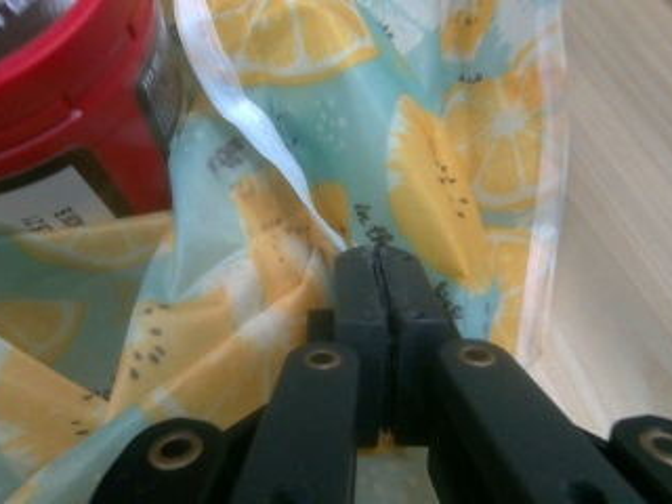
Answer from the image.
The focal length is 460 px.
Give the 3D distance separating the point at (x=286, y=51) and the jar located at (x=13, y=95).
(A) 2 inches (B) 16 inches (C) 7 inches (D) 3 inches
D
What's the range from the camera to the point at (x=500, y=148)?
(A) 6 inches (B) 10 inches
A
Depth reading at the cloth located at (x=408, y=208)?
(A) 1 inch (B) 2 inches (C) 4 inches (D) 8 inches
C
From this vantage point, how far off is the jar located at (x=13, y=95)?
(A) 2 inches (B) 1 inch
A
Distance from camera: which is greater, the point at (x=305, y=358) or the point at (x=561, y=250)?
(A) the point at (x=561, y=250) (B) the point at (x=305, y=358)
A
Check if the point at (x=307, y=446) is closer to camera than the point at (x=662, y=72).
(A) No (B) Yes
B
From the viewpoint of this shot, is the point at (x=286, y=51) under 3 inches away?
(A) No (B) Yes
A
What's the camera's distance to the point at (x=368, y=97)?
(A) 5 inches (B) 2 inches (C) 1 inch (D) 9 inches
A
